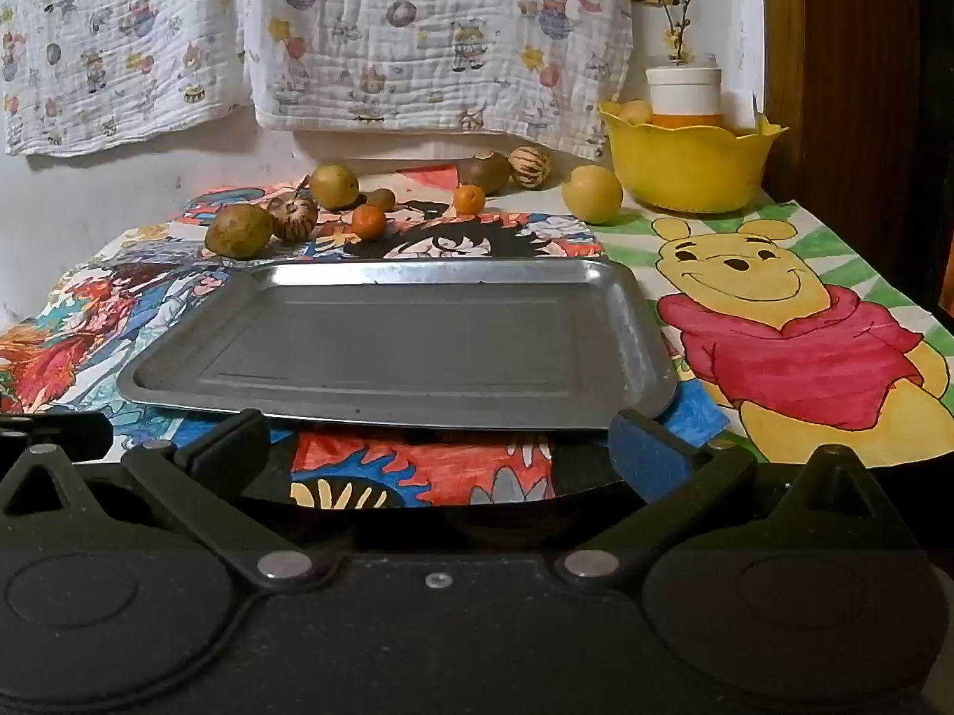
Tell me which of the white jar and the metal tray is more distant from the lens. the white jar
Tell me which of the counter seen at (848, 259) and the yellow bowl is more distant from the lens. the yellow bowl
Tell me which of the brownish pear-like fruit seen at (239, 231) and the yellow-green fruit seen at (334, 185) is more distant from the lens. the yellow-green fruit
In three-dimensional space, how far apart are the brownish pear-like fruit seen at (239, 231) and the striped round fruit seen at (292, 217) (mm)? 57 millimeters
For a 130 millimeters opening, is the yellow-green fruit seen at (334, 185) narrow enough? (yes/no) yes
